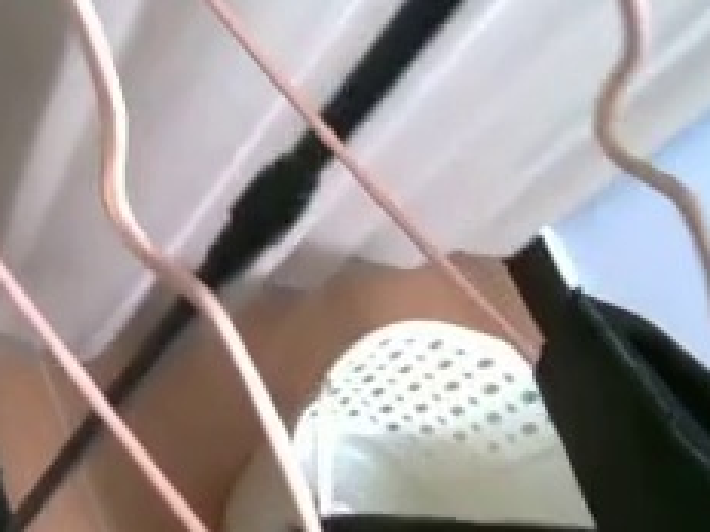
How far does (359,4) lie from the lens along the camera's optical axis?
2.857 feet

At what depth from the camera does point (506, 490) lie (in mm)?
1359

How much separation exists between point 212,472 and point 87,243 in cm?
42.4

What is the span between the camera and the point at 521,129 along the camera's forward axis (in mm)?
1325

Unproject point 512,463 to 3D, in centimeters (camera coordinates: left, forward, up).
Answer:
(-19.5, 135.1, -25.5)

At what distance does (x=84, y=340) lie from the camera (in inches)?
49.60

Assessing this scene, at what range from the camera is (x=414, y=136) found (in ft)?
3.88

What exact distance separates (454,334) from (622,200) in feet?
1.56

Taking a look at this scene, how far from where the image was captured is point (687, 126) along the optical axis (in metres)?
1.51

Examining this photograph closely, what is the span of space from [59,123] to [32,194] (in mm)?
111

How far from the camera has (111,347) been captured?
1.36 meters

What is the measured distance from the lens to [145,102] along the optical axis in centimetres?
90.3

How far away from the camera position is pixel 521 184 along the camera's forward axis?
4.977 feet

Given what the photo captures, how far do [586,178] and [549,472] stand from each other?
0.46 metres

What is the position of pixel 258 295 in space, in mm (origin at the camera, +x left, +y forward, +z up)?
(150, 1553, -44)

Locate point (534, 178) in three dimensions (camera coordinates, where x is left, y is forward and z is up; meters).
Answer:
(-0.234, 1.504, 0.116)
